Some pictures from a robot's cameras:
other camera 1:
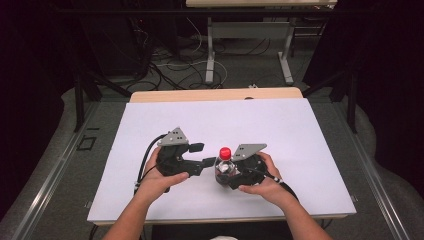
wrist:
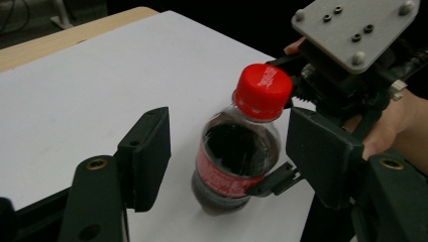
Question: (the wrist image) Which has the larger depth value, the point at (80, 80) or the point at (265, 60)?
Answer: the point at (265, 60)

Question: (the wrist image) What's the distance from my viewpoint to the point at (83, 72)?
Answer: 37.5 centimeters

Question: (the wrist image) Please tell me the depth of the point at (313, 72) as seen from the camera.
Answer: 17.5 centimeters

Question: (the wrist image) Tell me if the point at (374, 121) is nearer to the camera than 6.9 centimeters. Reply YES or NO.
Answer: NO

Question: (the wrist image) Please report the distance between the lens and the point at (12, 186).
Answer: 23.9 centimeters

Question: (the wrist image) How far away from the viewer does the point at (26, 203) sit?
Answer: 23.0 centimeters

